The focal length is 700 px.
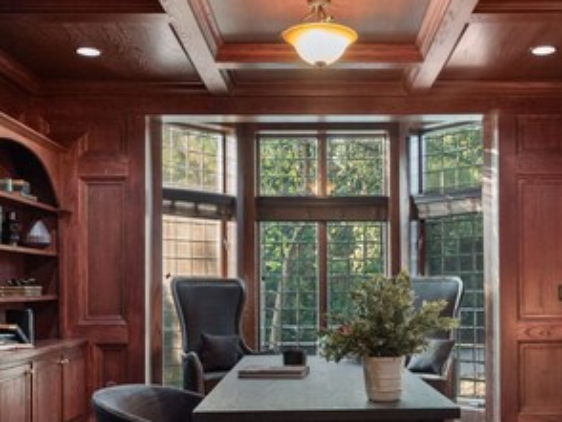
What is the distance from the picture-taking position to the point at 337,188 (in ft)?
22.1

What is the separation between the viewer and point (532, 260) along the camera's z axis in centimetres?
571

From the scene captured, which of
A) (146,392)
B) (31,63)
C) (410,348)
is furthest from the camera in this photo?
(31,63)

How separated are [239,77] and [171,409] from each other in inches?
131

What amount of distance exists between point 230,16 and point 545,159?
2841 millimetres

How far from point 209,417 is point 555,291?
14.2 ft

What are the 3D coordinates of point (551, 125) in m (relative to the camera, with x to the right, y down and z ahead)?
(2.27, -0.71, 5.87)

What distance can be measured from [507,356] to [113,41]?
12.6 ft

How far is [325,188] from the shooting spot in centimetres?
674

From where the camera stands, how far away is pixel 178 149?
6.56m

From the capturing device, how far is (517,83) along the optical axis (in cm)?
586

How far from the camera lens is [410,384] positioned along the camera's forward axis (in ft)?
8.60

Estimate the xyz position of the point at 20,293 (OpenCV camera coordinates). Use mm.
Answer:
(-1939, 628, 5381)

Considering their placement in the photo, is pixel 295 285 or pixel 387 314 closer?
pixel 387 314

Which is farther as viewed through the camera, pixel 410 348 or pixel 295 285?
pixel 295 285

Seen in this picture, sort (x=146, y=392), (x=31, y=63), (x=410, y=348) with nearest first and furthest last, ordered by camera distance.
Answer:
(x=410, y=348) < (x=146, y=392) < (x=31, y=63)

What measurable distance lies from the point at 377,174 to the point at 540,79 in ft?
5.55

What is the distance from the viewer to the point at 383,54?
525 centimetres

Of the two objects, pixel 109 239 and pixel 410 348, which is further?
pixel 109 239

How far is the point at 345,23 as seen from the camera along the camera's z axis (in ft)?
16.1

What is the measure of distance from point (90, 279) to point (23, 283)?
1.78 ft

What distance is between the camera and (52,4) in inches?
173

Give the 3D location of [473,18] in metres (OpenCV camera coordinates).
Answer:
(1.17, -1.15, 4.33)
